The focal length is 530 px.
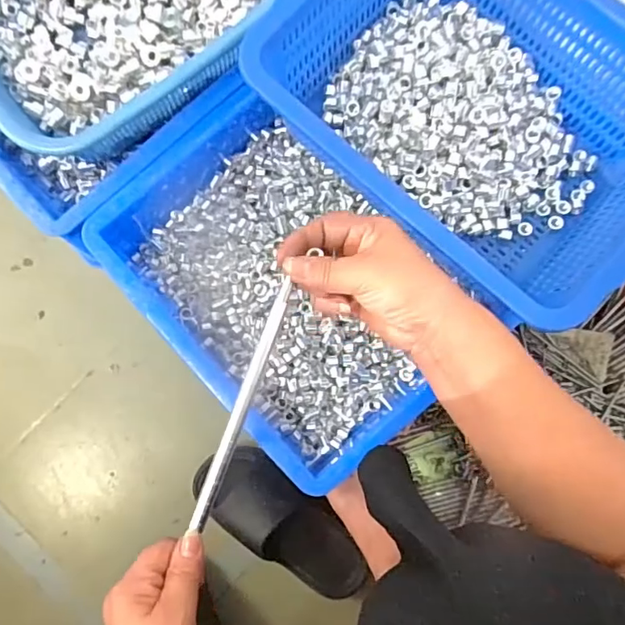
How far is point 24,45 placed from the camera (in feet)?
1.647

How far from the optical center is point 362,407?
47.1 centimetres

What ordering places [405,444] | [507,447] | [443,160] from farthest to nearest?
[405,444], [443,160], [507,447]

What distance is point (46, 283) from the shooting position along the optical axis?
76.6cm

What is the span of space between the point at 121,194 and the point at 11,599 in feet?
1.953

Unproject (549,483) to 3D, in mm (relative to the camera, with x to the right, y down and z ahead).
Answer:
(146, 107, 324)

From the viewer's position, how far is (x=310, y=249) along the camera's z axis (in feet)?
1.247

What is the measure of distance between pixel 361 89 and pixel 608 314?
1.271 feet

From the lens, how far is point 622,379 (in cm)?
60.9

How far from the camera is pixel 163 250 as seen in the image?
20.16 inches

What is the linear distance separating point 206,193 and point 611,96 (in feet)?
1.163

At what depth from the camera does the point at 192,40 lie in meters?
0.496

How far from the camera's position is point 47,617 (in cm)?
66.7

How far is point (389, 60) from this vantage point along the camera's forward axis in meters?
0.470

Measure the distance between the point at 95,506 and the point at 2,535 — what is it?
0.133 metres

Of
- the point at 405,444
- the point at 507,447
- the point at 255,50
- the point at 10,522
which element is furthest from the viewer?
the point at 10,522

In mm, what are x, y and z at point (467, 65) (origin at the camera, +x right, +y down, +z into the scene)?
(124, -197, 456)

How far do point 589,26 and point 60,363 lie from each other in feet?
2.339

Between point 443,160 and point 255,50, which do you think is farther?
point 443,160

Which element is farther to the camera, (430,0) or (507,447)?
(430,0)

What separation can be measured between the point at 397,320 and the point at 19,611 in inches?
27.16

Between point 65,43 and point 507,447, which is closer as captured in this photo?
point 507,447

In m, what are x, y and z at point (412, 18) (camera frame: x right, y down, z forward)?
(0.084, -0.250, 0.485)
